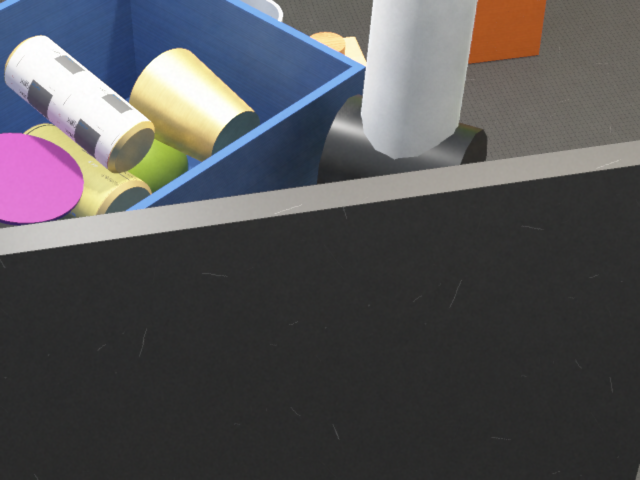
1. Can you estimate how wide the can @ (79, 104) actually is?
[a] 23 millimetres
[b] 51 millimetres
[c] 34 millimetres
[d] 77 millimetres
[b] 51 millimetres
2. how far between the can @ (79, 104) and the cup @ (190, 105)
[a] 96 millimetres
[b] 58 millimetres
[a] 96 millimetres
3. longest dimension the can @ (79, 104)
[a] 139 millimetres
[b] 98 millimetres
[a] 139 millimetres
